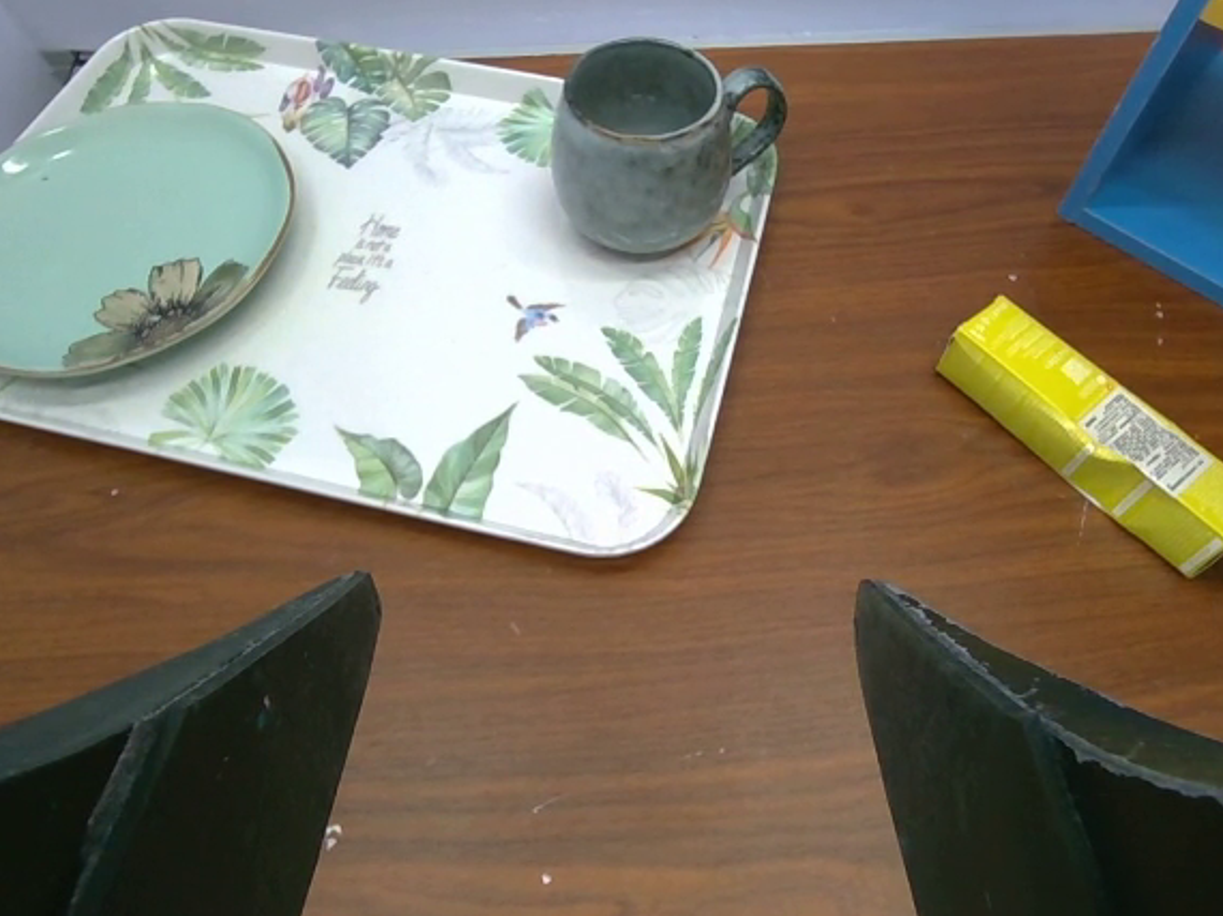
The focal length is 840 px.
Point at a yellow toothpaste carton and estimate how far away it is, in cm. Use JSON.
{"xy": [1121, 453], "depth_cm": 38.5}
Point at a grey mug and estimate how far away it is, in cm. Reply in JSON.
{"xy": [649, 159], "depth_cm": 40.0}
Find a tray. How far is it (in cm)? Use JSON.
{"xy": [443, 359], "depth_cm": 43.6}
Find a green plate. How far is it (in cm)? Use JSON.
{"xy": [127, 224], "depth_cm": 46.7}
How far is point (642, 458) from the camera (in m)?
0.411
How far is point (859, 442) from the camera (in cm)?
42.3
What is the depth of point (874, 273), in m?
0.478
